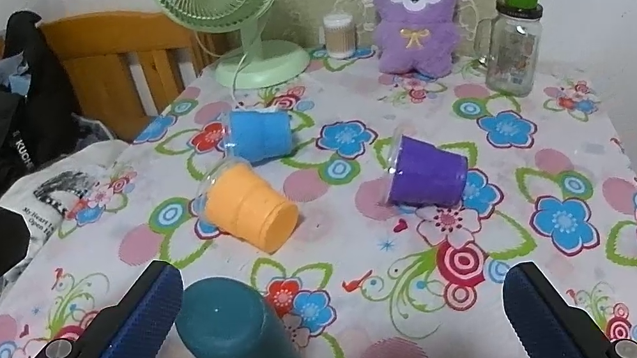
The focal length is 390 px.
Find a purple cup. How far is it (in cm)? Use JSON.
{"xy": [425, 173], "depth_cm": 36.7}
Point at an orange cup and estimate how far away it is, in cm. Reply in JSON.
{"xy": [243, 205], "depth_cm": 34.7}
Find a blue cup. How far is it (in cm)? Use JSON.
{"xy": [225, 323], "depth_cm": 19.6}
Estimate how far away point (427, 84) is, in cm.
60.9
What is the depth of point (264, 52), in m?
0.706
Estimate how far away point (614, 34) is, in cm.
58.3
